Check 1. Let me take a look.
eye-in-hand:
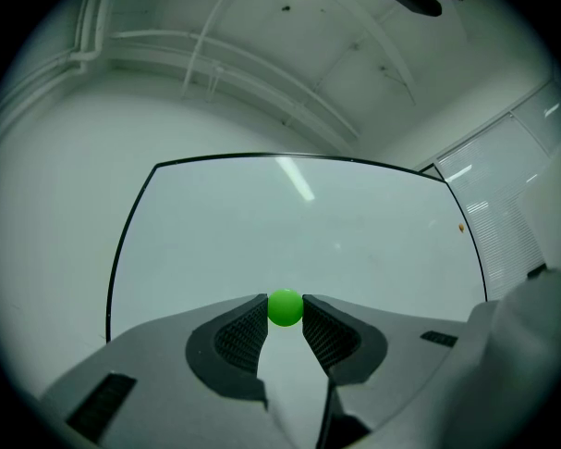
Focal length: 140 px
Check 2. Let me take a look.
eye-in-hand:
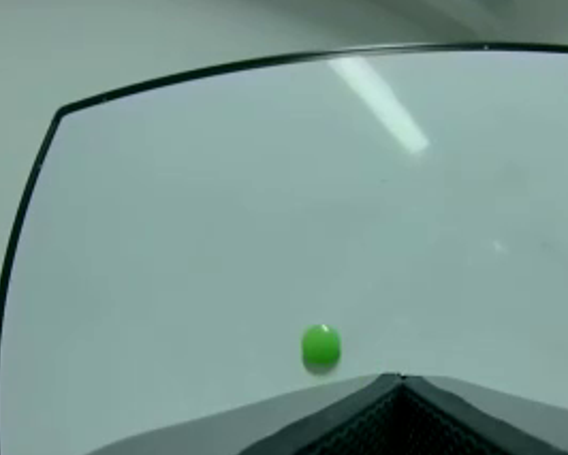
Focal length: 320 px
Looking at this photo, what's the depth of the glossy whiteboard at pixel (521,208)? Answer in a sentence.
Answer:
The camera's distance to the glossy whiteboard at pixel (521,208) comes out to 24.3 cm.
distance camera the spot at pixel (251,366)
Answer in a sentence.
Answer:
The estimated depth of the spot at pixel (251,366) from the camera is 25.1 cm.
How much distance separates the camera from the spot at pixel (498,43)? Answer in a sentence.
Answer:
Seen from the camera, the spot at pixel (498,43) lies at a depth of 35.2 cm.
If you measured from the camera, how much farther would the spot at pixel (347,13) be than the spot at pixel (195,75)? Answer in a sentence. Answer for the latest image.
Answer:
The depth gap between the spot at pixel (195,75) and the farther spot at pixel (347,13) is 132.5 cm.
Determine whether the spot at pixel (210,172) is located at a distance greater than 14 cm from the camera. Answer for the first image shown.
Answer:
Yes.
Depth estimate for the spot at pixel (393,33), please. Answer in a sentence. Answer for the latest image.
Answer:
Relative to the camera, the spot at pixel (393,33) sits at a depth of 187.1 cm.
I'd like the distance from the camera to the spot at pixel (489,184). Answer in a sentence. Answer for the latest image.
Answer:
The range from the camera to the spot at pixel (489,184) is 26.2 cm.
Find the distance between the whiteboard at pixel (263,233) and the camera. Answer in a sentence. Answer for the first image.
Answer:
The z-distance from the camera to the whiteboard at pixel (263,233) is 26.8 cm.
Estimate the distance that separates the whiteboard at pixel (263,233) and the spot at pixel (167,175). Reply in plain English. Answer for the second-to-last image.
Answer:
Straight-line distance, the whiteboard at pixel (263,233) to the spot at pixel (167,175): 36.5 cm.
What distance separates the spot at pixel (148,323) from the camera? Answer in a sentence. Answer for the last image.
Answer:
The estimated depth of the spot at pixel (148,323) from the camera is 29.1 cm.
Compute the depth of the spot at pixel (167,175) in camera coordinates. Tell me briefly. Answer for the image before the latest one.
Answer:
The spot at pixel (167,175) sits 35.0 cm from the camera.
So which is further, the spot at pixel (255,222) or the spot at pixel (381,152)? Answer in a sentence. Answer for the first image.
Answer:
Of the pair the spot at pixel (255,222) and the spot at pixel (381,152), the one farther out is the spot at pixel (381,152).
